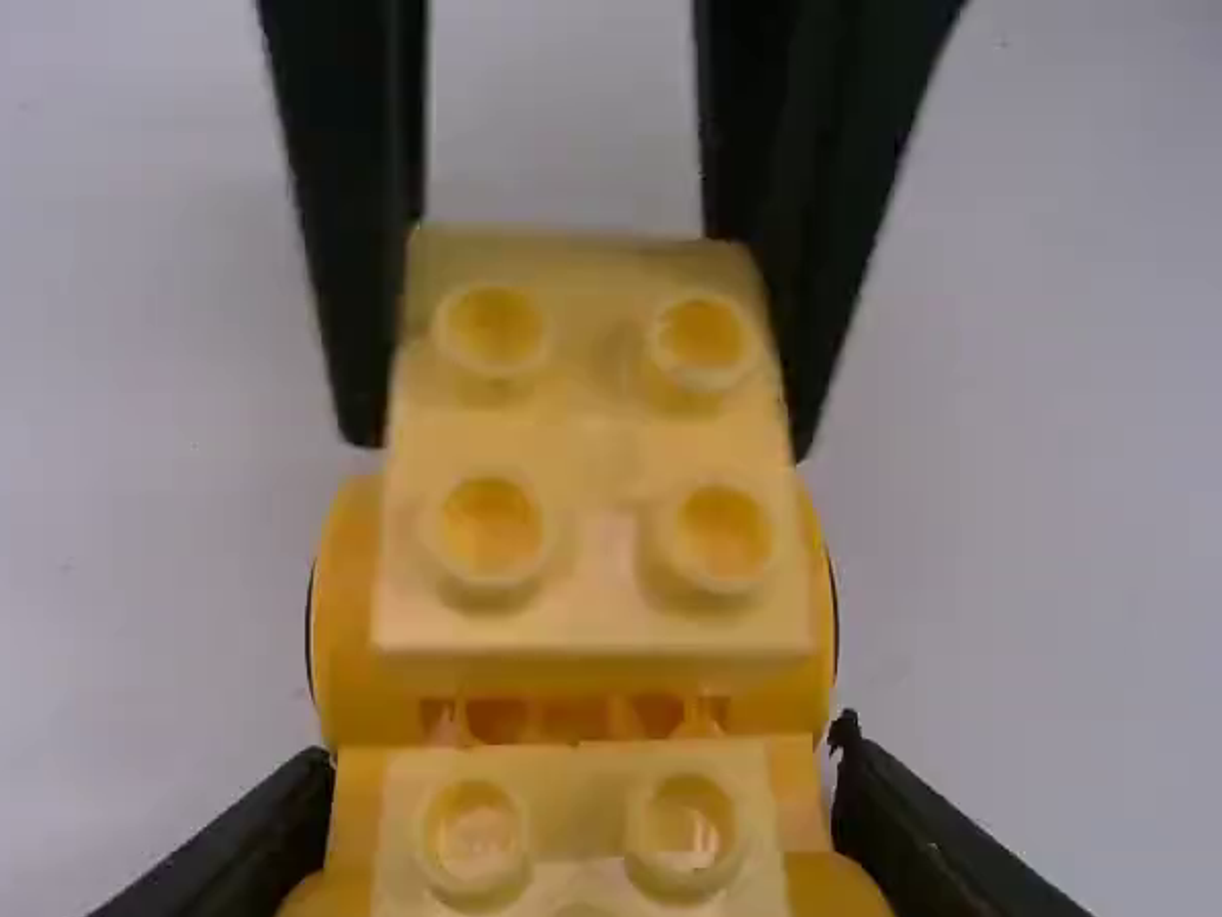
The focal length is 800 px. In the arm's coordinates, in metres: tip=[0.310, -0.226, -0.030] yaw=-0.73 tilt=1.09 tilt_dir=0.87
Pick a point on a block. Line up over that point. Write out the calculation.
Block: pixel (592, 531)
Where the gripper would land: (588, 789)
Offset right in the picture: about 0.002 m
Offset up in the picture: about 0.005 m
Picture right, in the arm's axes = (cos(yaw), sin(yaw)) = (cos(-0.73), sin(-0.73)) = (0.745, -0.667)
Picture up, in the arm's axes = (-sin(yaw), cos(yaw)) = (0.667, 0.745)
Move = offset right * picture right + offset up * picture up = 0.002 * (0.745, -0.667) + 0.005 * (0.667, 0.745) = (0.005, 0.002) m
New position = tip + move = (0.310, -0.226) + (0.005, 0.002) = (0.315, -0.224) m
Distance to move = sqrt(0.005^2 + 0.002^2) = 0.005 m
Lined up before the move (within 0.02 m)? 0.005 < 0.02, so yes
